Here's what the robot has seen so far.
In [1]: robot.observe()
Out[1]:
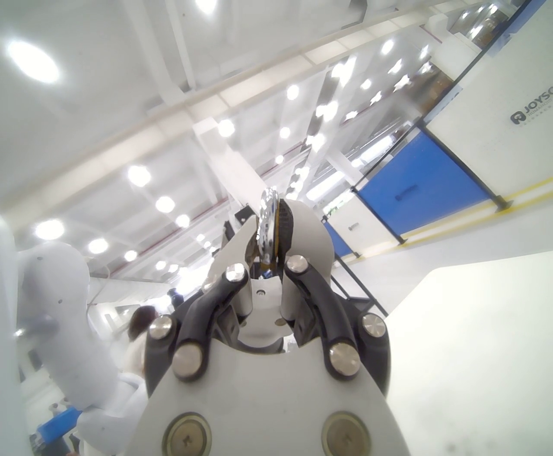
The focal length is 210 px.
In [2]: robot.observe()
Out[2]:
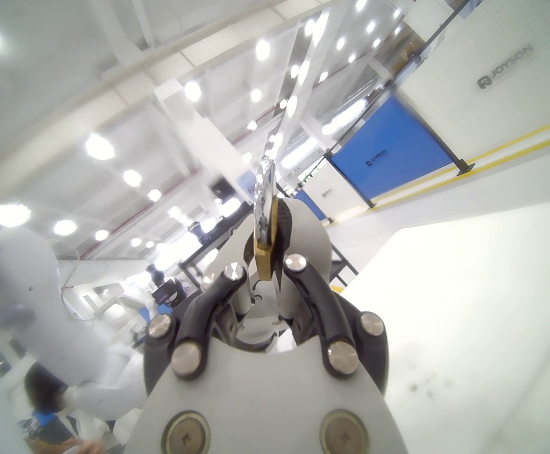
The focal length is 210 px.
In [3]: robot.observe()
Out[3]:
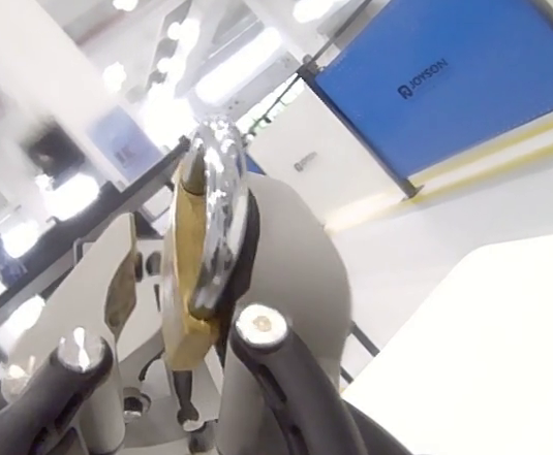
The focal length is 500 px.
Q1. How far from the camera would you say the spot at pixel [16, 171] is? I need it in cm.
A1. about 540 cm

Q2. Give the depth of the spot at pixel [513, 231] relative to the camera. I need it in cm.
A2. about 225 cm

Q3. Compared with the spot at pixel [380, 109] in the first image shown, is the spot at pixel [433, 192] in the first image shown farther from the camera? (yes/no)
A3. no

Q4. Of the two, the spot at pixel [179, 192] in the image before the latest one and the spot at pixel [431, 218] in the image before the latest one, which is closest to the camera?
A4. the spot at pixel [431, 218] in the image before the latest one

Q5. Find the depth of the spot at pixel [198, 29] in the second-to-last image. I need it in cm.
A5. about 289 cm

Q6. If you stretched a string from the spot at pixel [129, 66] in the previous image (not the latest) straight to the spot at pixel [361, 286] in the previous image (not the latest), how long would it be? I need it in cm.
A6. about 359 cm

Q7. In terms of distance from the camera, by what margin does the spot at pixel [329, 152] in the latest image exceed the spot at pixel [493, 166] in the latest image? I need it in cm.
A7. about 95 cm

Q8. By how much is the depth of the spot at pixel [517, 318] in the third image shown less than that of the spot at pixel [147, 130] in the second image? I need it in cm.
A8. 295 cm

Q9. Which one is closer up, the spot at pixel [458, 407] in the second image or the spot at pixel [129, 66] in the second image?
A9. the spot at pixel [458, 407] in the second image

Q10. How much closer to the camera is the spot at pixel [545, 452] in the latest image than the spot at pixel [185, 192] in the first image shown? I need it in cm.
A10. 416 cm

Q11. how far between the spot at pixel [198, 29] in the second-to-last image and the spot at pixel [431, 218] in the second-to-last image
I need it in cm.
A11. about 392 cm

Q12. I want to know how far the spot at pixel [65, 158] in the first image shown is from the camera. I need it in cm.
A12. about 271 cm

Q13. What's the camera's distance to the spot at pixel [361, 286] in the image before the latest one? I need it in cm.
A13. about 59 cm

